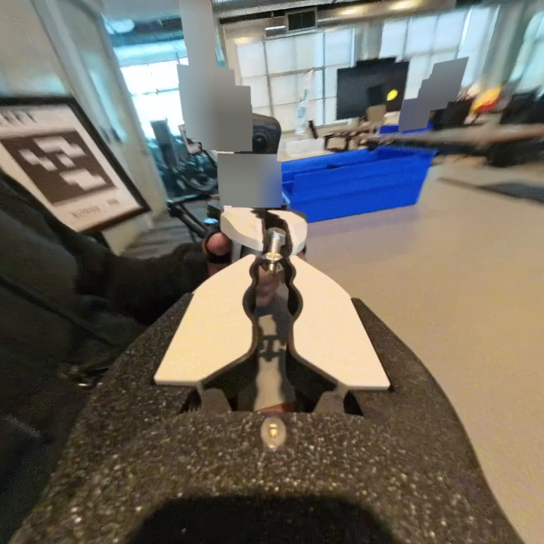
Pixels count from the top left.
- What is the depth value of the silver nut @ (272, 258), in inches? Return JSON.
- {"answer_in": 5.2}
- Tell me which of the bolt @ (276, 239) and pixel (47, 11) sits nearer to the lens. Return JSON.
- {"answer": "bolt @ (276, 239)"}
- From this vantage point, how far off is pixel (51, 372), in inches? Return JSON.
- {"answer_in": 6.3}
